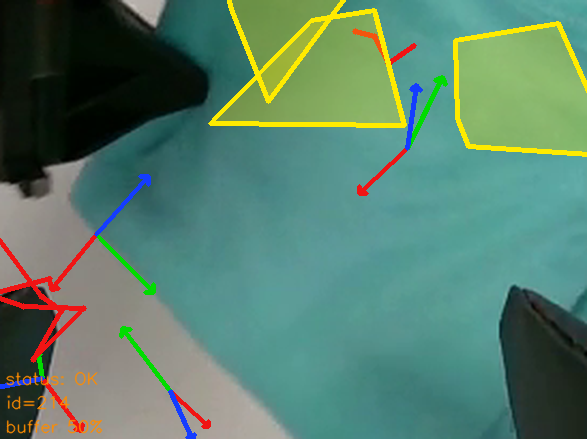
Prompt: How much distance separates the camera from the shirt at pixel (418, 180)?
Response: approx. 13.3 in

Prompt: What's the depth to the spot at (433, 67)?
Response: approx. 13.1 in

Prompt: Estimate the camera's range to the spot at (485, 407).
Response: approx. 12.5 in

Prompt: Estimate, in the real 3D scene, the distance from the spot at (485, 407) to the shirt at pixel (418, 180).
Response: approx. 3.6 in

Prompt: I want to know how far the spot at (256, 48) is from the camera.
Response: approx. 14.4 in

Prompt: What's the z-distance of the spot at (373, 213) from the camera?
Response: approx. 13.7 in

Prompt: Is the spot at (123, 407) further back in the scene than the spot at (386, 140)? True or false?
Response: true

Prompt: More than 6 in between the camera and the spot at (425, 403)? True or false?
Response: true

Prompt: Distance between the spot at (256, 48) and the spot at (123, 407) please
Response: approx. 7.6 in

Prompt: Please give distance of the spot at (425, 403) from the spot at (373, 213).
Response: approx. 3.1 in

